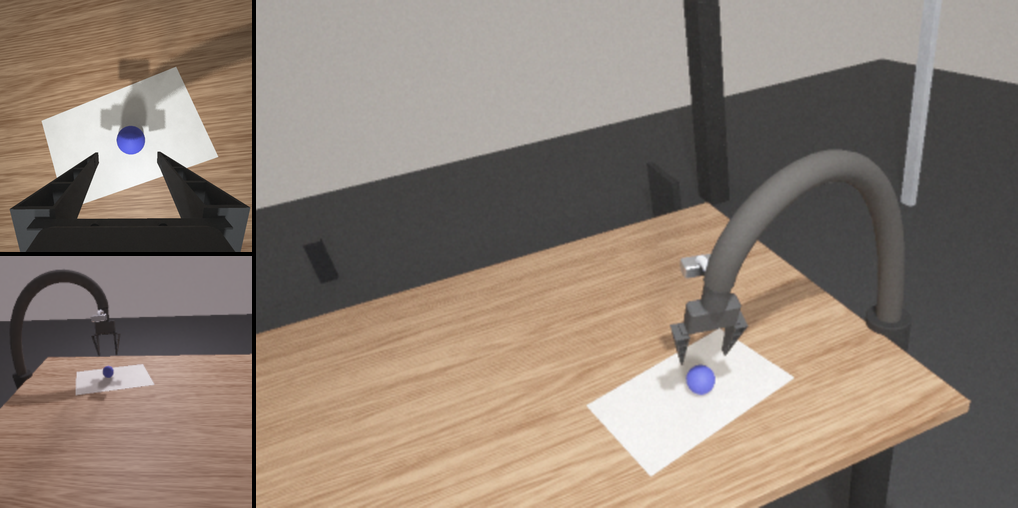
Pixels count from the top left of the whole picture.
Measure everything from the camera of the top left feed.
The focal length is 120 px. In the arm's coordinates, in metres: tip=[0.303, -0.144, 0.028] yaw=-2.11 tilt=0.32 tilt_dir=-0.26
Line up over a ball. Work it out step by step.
Ball: pixel (130, 140)
Where the gripper would land: (130, 152)
Offset right in the picture ~ 0.002 m
Offset up in the picture ~ 0.022 m
Picture right, in the arm's axes = (cos(yaw), sin(yaw)) = (cos(-2.11), sin(-2.11)) = (-0.513, -0.858)
Picture up, in the arm's axes = (-sin(yaw), cos(yaw)) = (0.858, -0.513)
Move = offset right * picture right + offset up * picture up = 0.002 * (-0.513, -0.858) + 0.022 * (0.858, -0.513) = (0.018, -0.013) m
Target = tip + move = (0.303, -0.144) + (0.018, -0.013) = (0.321, -0.157) m
Distance to move = sqrt(0.018**2 + (-0.013)**2) = 0.022 m
Lined up to begin with (within 0.02 m)? 0.022 >= 0.02, so no
